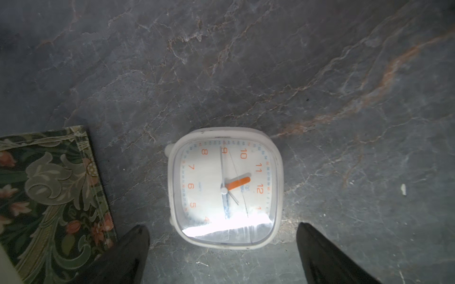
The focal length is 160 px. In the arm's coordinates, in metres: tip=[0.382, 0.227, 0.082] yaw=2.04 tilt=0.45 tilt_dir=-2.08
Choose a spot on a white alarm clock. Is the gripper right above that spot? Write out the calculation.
White alarm clock: at (225, 167)
Where the gripper would land: (236, 201)
Error right in the picture ≈ -0.009 m
Error up in the picture ≈ 0.027 m
Picture right, in the arm's axes = (cos(yaw), sin(yaw)) = (cos(2.04), sin(2.04)) = (-0.452, 0.892)
Picture up, in the arm's axes = (-sin(yaw), cos(yaw)) = (-0.892, -0.452)
Move = error right * picture right + error up * picture up = -0.009 * (-0.452, 0.892) + 0.027 * (-0.892, -0.452) = (-0.020, -0.020) m
New position = tip + move = (0.382, 0.227) + (-0.020, -0.020) = (0.362, 0.207) m
Length of the move = sqrt((-0.020)^2 + (-0.020)^2) = 0.028 m
Lined up (within 0.02 m)? 0.028 >= 0.02, so no
